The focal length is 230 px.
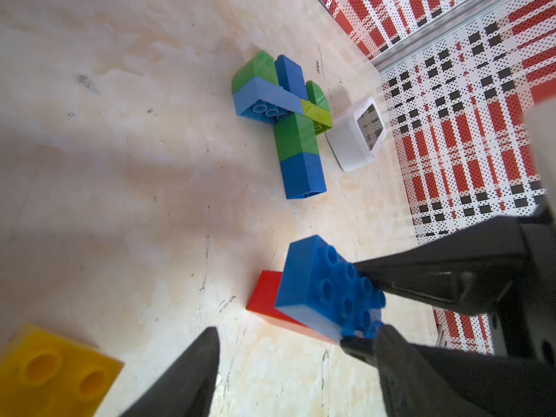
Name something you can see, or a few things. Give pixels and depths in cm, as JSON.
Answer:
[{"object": "red brick", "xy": [264, 294], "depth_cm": 18.6}]

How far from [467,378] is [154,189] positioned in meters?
0.18

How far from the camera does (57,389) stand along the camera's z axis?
8.4cm

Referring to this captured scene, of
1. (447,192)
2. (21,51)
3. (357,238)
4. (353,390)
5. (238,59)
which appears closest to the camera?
(21,51)

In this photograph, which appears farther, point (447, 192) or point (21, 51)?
point (447, 192)

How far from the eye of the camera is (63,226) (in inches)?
4.86

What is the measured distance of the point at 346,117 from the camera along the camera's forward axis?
0.32 m

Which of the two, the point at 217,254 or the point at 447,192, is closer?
the point at 217,254

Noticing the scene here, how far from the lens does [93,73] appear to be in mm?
145

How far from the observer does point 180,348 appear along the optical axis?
0.487 feet

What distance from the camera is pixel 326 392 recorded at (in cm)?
23.4

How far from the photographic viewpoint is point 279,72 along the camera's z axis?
0.790 feet

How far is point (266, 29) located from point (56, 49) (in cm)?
21.9

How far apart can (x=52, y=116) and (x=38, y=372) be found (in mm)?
110

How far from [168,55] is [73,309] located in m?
0.16

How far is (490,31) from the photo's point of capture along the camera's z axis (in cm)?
52.0

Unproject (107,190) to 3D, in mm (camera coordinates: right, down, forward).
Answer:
(-94, -9, 139)

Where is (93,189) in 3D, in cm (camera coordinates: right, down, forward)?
(-9.8, -1.0, 13.4)
